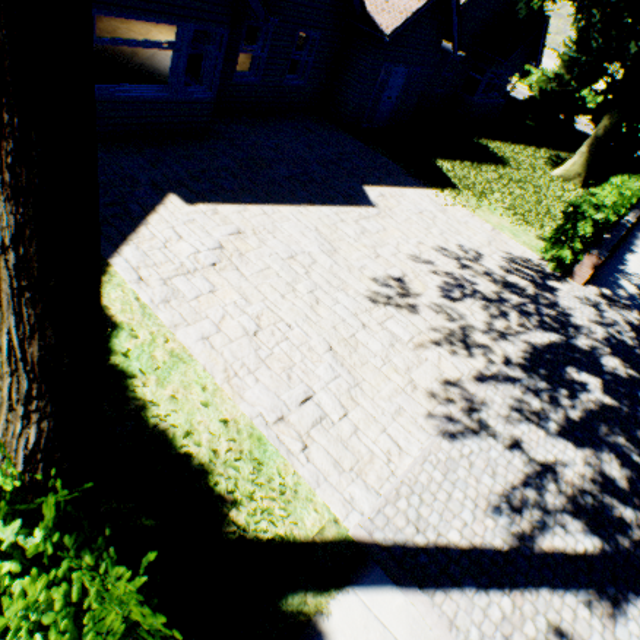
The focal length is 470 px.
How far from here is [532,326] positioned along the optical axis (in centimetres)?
976

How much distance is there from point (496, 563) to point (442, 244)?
734 cm

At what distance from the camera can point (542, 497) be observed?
6.46m

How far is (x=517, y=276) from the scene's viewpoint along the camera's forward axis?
1127 cm

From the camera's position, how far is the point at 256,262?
831 cm

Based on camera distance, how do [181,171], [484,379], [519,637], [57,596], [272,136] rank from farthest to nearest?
[272,136]
[181,171]
[484,379]
[519,637]
[57,596]

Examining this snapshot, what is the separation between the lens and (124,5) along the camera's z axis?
26.6 ft

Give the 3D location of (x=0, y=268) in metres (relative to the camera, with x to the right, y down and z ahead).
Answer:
(-1.26, -0.21, 1.85)

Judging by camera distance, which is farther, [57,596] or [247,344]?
[247,344]

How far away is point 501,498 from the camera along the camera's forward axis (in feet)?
20.5

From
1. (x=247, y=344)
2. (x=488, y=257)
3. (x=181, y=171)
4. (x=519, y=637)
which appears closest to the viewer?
(x=519, y=637)

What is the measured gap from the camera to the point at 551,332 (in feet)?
32.2

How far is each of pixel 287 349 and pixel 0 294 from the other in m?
5.14

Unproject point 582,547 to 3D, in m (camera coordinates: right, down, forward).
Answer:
(3.26, 2.78, 6.11)

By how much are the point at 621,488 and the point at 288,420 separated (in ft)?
16.5

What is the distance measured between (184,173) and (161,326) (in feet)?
15.2

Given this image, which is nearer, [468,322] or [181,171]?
[468,322]

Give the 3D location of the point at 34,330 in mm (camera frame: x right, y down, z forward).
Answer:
(-1258, 38, 2098)

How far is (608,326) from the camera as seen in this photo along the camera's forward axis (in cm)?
1075

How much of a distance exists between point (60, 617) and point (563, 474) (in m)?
6.53

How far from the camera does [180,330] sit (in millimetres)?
6607

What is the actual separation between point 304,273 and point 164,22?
19.2 ft
